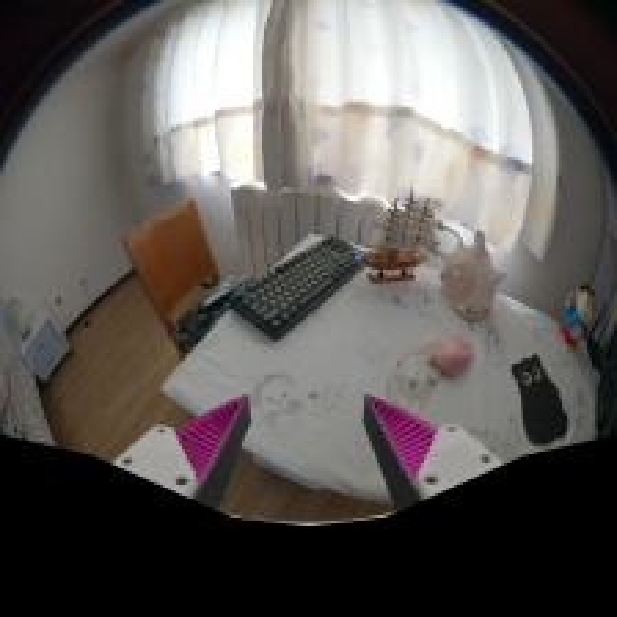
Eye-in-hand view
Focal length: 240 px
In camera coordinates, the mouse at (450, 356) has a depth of 383mm.
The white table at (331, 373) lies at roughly 398mm from the camera.
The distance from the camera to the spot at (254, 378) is 384mm.
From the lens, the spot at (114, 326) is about 1439mm away.
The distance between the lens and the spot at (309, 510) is 761mm.
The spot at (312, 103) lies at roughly 621mm from the camera.
